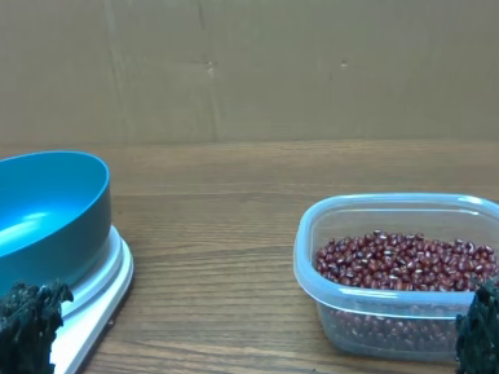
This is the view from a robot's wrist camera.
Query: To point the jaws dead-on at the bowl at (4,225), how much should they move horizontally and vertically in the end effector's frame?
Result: 9.6 in left / 5.7 in down.
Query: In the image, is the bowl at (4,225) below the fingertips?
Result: No.
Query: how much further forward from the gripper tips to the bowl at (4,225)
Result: 9.8 in.
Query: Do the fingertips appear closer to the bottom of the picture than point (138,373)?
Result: No.
